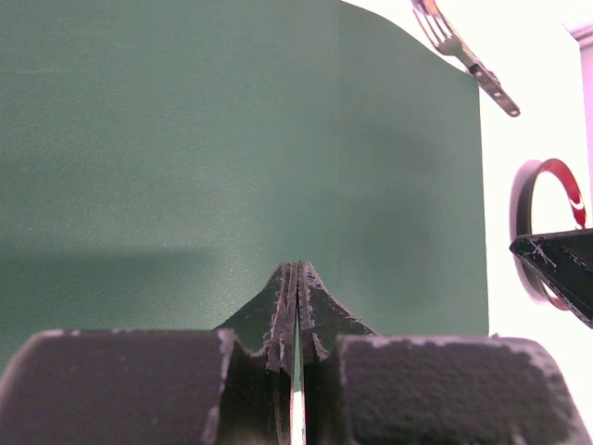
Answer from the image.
Relative to the camera, the spot at (20, 57) sits at a depth of 16.8 centimetres.
Relative to the camera, the spot at (368, 98) sits at a depth of 30.5 centimetres.
Relative to the camera, the spot at (522, 304) sits at a depth of 44.3 centimetres.
Relative to the camera, the spot at (171, 107) sits at a depth of 20.7 centimetres.
Relative to the camera, the spot at (60, 327) sits at a depth of 16.8 centimetres.
Relative to the camera, the spot at (367, 232) sits at a depth of 29.1 centimetres.
